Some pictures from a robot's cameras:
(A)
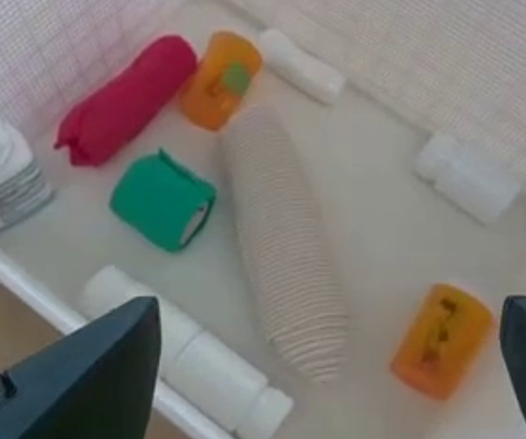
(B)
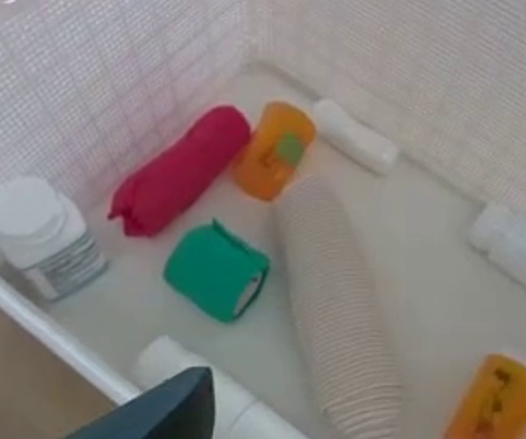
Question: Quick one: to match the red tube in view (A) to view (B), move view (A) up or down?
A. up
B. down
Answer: B. down

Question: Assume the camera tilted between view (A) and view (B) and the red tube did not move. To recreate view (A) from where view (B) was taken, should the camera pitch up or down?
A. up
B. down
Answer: B. down

